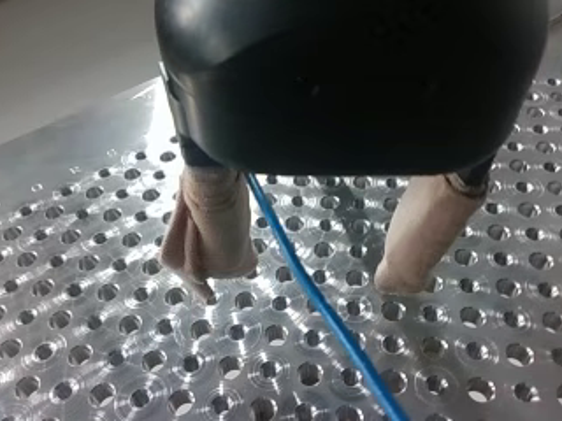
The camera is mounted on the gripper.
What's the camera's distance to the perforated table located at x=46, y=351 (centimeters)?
The perforated table located at x=46, y=351 sits about 20.1 centimeters away.
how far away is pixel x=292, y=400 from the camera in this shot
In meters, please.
0.177 meters, roughly.
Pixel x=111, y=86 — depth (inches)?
I'd estimate 62.9 inches.
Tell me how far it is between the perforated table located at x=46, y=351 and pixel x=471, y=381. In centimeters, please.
About 15.4 centimeters apart.
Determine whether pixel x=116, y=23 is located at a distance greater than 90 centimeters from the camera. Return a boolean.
true
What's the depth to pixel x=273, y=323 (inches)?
I'd say 7.8 inches.
